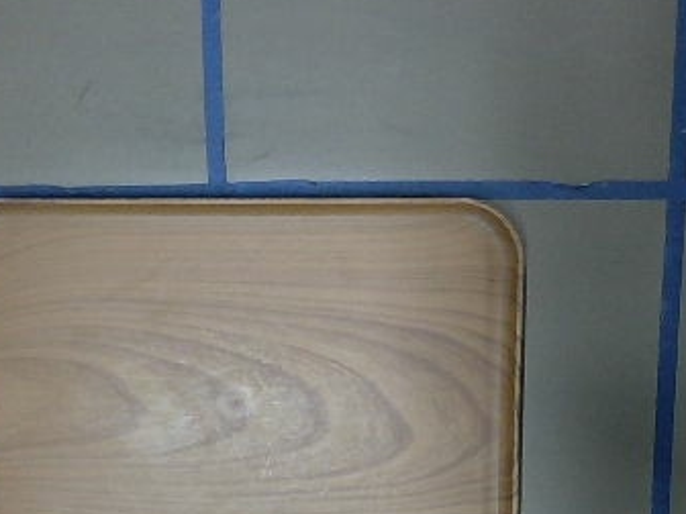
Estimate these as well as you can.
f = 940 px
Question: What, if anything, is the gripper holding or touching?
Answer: No gripper is visible in the photo, and nothing is seen being held.

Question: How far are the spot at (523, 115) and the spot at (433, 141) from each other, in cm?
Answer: 4.9

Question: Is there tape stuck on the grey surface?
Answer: Yes, there is.

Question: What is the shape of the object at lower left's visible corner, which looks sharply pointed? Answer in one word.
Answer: Rounded

